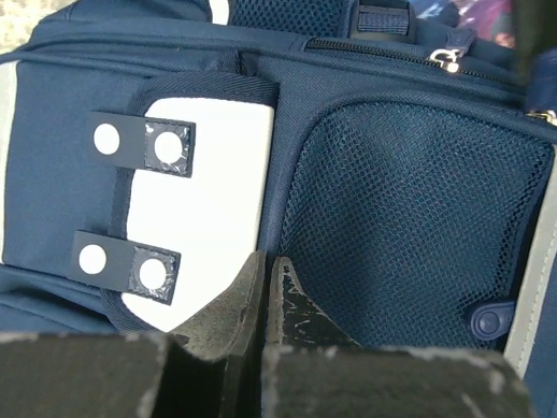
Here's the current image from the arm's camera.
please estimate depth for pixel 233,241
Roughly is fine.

~17 centimeters

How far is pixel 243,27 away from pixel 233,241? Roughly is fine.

~9 centimeters

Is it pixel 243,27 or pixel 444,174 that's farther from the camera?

pixel 243,27

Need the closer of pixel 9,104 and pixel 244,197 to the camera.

pixel 244,197

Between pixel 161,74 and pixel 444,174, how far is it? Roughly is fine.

~12 centimeters

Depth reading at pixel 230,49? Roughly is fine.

~18 centimeters

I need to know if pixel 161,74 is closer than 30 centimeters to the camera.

yes

